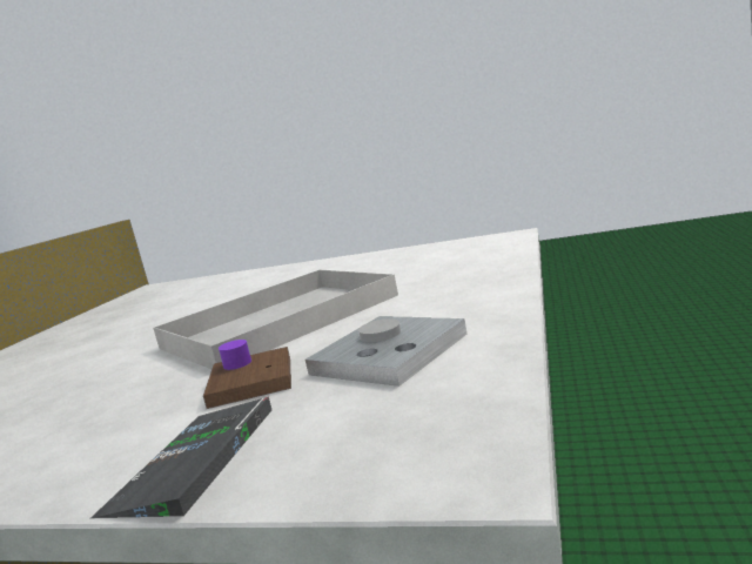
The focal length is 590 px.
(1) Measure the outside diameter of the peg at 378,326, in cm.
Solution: 4 cm
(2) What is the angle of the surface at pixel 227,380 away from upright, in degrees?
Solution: 90°
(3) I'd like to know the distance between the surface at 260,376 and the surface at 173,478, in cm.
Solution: 16 cm
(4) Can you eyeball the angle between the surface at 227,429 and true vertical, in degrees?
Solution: 80°
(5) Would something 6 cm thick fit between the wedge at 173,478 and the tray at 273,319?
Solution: yes
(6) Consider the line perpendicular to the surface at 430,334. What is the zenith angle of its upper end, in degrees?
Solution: 1°
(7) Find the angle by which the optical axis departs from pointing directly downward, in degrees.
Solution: 77°
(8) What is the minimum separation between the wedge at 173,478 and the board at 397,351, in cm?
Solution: 7 cm
